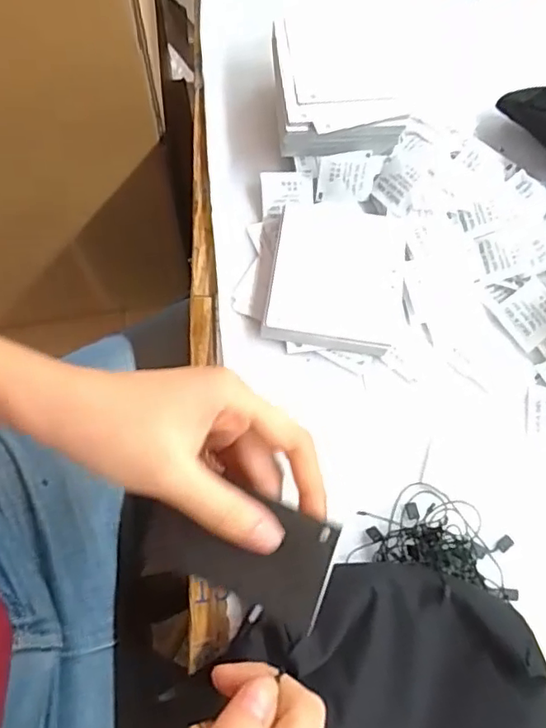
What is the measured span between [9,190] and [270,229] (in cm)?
28.3

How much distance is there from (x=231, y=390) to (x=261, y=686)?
4.60 inches

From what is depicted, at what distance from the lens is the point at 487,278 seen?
43.6 cm

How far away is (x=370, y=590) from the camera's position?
1.080 feet

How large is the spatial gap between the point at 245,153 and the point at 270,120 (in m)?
0.035

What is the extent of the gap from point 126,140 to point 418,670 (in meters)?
0.472

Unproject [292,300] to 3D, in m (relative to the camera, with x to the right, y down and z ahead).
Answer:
(0.014, -0.045, 0.404)

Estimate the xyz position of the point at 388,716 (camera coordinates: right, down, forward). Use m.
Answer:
(0.061, 0.185, 0.313)

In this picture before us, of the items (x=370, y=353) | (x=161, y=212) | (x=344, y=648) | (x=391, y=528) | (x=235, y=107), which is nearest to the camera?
(x=344, y=648)

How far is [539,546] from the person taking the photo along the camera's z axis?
37.7 cm

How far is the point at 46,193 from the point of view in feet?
1.880

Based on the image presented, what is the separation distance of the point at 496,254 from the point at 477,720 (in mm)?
304

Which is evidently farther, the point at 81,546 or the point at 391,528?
the point at 81,546

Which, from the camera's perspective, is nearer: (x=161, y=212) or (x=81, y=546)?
(x=81, y=546)

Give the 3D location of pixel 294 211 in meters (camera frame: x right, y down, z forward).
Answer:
(0.016, -0.114, 0.428)

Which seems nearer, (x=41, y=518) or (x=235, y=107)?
(x=41, y=518)

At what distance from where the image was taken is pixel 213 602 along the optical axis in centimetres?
36.4

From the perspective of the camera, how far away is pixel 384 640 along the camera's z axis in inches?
12.66

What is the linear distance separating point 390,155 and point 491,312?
0.492 ft

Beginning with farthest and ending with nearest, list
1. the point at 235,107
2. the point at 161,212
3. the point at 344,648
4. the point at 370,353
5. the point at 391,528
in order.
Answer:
the point at 161,212 > the point at 235,107 > the point at 370,353 > the point at 391,528 > the point at 344,648

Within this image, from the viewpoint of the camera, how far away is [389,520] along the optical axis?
37.2 centimetres

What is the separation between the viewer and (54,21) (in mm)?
386

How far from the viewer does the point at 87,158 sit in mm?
543
